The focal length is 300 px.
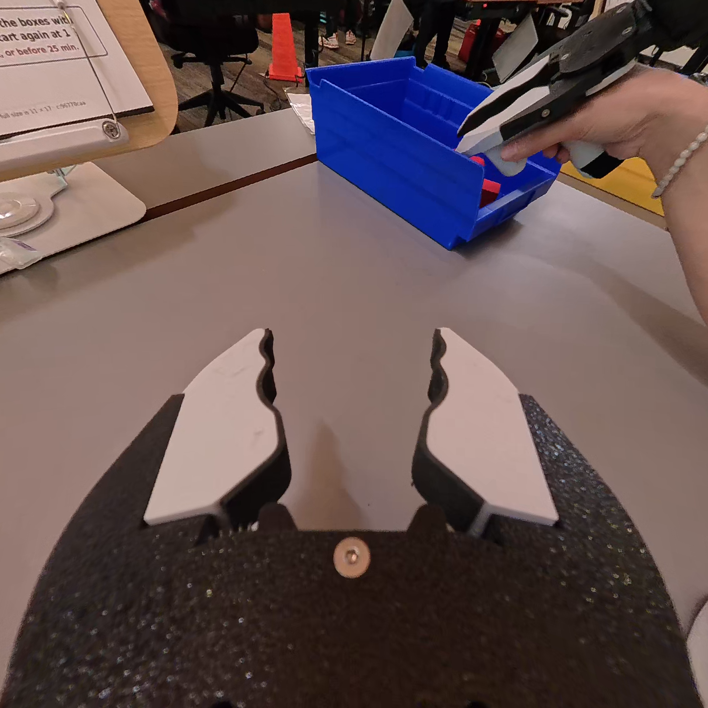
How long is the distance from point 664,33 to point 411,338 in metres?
0.28

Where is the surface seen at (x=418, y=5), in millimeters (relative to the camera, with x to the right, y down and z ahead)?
(535, -2901, 2471)

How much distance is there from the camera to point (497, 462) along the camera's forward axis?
0.226 ft

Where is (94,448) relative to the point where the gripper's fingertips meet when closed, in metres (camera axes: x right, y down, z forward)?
(-0.178, 0.076, 0.061)

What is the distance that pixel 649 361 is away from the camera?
30.6 cm

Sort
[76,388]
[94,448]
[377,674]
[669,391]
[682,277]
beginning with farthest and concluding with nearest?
[682,277] > [669,391] > [76,388] > [94,448] > [377,674]

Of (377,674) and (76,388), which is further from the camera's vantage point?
(76,388)

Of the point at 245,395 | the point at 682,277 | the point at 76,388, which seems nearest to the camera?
the point at 245,395

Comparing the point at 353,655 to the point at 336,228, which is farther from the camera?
the point at 336,228

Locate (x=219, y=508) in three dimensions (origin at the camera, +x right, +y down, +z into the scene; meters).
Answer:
(-0.027, 0.031, 0.060)

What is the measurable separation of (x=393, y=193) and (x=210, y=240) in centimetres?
23.2

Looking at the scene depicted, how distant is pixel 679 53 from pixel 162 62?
387.0 centimetres

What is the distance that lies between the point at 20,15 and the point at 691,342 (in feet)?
2.14

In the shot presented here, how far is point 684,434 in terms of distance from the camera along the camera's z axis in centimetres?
26.2

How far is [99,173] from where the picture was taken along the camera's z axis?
0.37m

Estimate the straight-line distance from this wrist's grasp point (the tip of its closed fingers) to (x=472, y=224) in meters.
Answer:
0.26

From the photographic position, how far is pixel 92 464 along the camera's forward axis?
19.8cm

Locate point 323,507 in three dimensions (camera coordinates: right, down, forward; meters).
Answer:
(-0.020, 0.103, 0.200)

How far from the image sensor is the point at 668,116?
22.9 cm

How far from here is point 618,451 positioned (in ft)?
0.81

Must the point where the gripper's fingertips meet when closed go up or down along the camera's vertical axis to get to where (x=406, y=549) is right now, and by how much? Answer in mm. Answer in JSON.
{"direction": "down", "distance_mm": 44}

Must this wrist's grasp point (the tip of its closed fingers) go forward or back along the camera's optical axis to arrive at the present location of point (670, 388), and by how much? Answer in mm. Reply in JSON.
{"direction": "forward", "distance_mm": 146}

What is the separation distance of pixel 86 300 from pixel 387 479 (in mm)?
306

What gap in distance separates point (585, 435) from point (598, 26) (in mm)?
335

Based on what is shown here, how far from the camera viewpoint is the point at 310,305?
29.7 cm

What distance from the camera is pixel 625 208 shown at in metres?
0.65
